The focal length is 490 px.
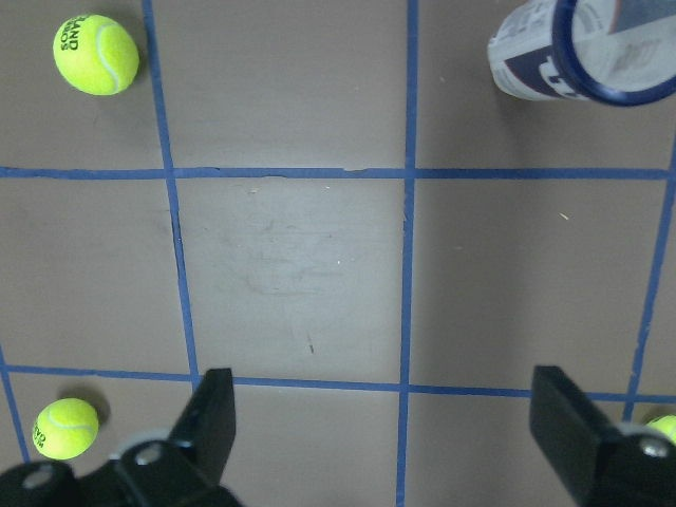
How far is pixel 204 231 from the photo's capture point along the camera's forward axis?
20.24 inches

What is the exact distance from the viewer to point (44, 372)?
59.3 cm

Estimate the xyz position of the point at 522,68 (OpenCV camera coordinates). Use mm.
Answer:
(123, -129, 346)

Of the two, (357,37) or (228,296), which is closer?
(357,37)

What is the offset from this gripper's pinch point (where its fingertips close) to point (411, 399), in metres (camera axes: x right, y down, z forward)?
(0.061, 0.128, 0.396)

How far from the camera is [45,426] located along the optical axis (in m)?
0.548

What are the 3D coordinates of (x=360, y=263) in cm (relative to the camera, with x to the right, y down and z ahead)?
(1.4, 1.2, 50.8)

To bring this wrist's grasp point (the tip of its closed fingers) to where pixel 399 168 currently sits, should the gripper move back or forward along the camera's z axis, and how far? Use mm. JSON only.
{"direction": "forward", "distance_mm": 314}

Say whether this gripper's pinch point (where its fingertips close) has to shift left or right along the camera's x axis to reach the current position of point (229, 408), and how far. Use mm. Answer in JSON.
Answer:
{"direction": "left", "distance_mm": 44}

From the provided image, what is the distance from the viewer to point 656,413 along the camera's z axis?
1.740ft

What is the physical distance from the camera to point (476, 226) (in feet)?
1.587

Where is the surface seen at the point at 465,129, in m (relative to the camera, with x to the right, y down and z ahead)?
(0.109, -0.113, 0.455)

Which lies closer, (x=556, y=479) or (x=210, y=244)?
(x=210, y=244)

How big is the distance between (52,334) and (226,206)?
273 mm

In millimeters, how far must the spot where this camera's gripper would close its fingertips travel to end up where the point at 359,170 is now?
339

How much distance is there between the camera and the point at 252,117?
1.546 ft

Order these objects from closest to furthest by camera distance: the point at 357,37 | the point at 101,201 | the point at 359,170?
the point at 357,37 → the point at 359,170 → the point at 101,201

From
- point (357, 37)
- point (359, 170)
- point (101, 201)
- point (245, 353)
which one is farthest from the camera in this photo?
point (245, 353)

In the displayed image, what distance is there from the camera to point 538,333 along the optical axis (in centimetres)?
51.4

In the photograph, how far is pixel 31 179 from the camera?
0.514m

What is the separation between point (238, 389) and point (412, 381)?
7.91 inches

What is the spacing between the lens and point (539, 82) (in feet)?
1.080

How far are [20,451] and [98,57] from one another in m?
0.526

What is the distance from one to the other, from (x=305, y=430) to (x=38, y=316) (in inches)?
13.25

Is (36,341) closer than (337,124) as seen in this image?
No

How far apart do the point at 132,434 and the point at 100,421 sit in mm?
42

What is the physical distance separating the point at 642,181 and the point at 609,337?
0.163 metres
